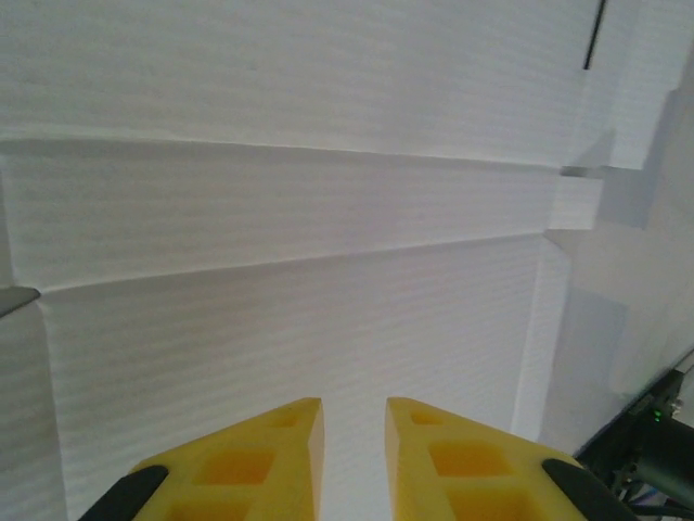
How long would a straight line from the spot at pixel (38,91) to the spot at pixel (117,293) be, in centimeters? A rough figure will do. 4
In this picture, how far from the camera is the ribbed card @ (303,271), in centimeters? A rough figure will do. 12
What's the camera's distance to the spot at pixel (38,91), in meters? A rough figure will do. 0.07
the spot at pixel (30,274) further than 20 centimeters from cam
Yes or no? no
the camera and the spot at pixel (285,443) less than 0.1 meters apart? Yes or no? yes
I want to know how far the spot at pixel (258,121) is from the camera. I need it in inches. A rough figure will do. 4
